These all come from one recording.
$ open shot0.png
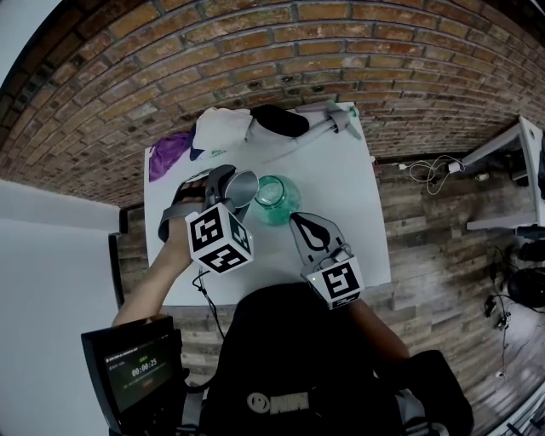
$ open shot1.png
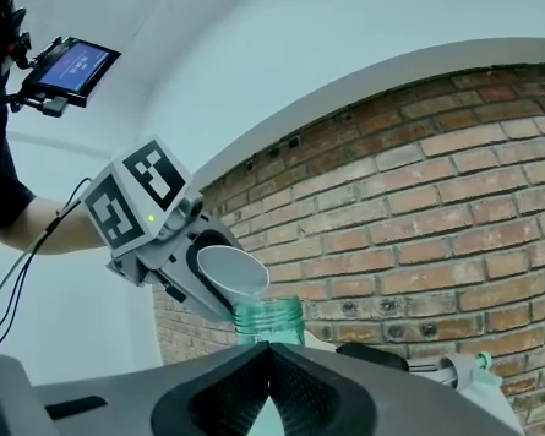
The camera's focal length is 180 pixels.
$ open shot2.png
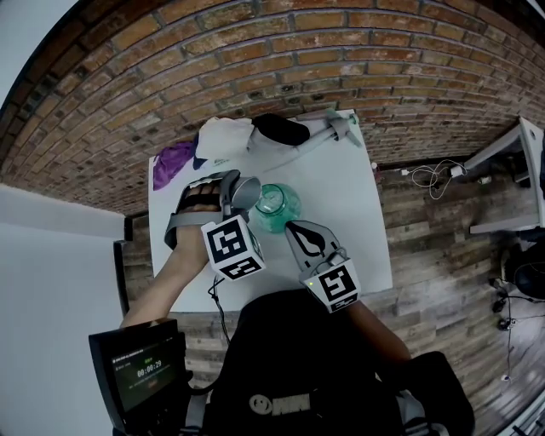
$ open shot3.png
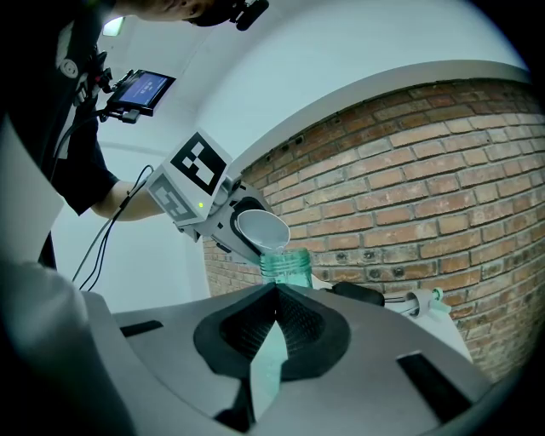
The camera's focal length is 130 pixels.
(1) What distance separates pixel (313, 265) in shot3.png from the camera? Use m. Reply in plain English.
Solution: 0.477 m.
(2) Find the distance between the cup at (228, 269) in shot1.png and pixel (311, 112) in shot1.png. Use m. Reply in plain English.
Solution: That's roughly 0.466 m.
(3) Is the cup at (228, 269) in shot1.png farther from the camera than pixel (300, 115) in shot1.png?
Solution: no
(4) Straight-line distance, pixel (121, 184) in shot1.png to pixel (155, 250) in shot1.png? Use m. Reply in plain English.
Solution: 0.064 m or so.
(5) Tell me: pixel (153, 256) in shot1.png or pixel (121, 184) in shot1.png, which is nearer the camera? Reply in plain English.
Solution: The closer one is pixel (121, 184) in shot1.png.
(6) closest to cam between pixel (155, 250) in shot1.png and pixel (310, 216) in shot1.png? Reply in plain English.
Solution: The nearer one is pixel (155, 250) in shot1.png.
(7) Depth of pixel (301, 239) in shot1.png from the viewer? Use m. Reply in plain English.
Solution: About 0.515 m.
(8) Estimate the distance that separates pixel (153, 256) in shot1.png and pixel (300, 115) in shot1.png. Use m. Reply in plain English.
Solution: Somewhere around 0.495 m.
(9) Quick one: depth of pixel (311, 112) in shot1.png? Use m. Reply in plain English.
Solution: The depth is 0.475 m.
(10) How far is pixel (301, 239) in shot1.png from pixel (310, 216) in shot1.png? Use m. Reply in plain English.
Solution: About 0.070 m, straight-line.
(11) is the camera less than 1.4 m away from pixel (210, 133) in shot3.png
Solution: yes
